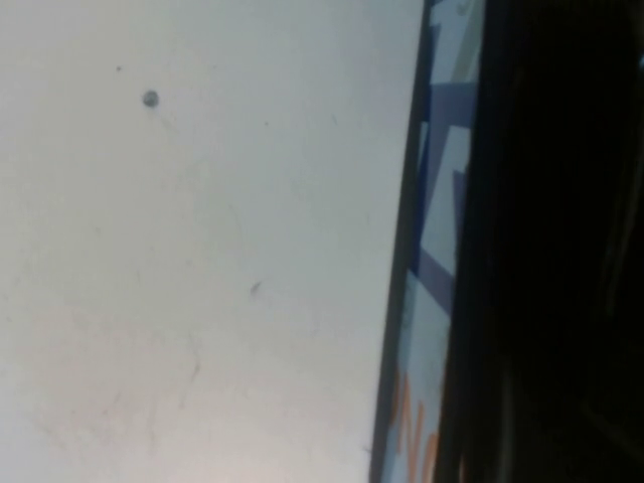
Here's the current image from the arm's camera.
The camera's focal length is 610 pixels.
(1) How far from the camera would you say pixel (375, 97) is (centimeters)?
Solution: 12.8 cm
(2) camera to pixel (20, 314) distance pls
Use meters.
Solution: 0.132 m
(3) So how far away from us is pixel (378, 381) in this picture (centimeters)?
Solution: 14.0 cm
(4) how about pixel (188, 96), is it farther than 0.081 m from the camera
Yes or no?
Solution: Yes
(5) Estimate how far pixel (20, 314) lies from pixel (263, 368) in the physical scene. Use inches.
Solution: 2.1 in
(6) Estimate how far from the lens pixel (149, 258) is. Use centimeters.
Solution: 13.1 cm
